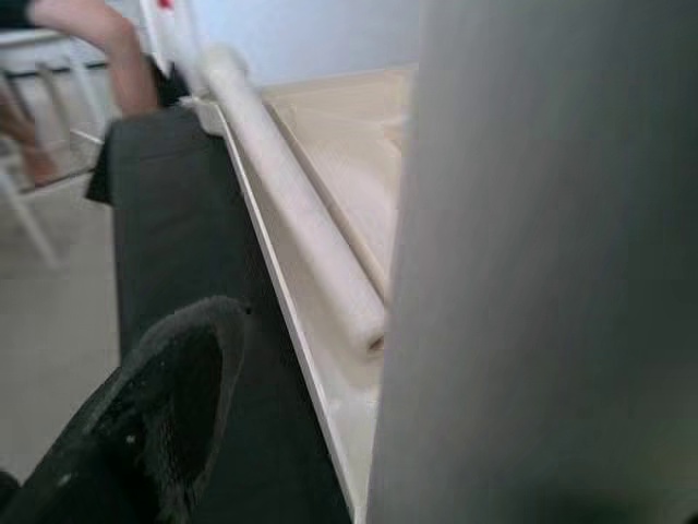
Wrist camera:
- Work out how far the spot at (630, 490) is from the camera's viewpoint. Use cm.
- Around 4.5 centimetres.
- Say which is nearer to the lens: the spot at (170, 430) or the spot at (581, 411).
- The closer one is the spot at (581, 411).
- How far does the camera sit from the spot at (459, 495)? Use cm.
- Its depth is about 5.4 centimetres.
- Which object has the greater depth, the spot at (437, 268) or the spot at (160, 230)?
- Probably the spot at (160, 230).
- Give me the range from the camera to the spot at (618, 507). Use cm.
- I'd say 4.6 centimetres.
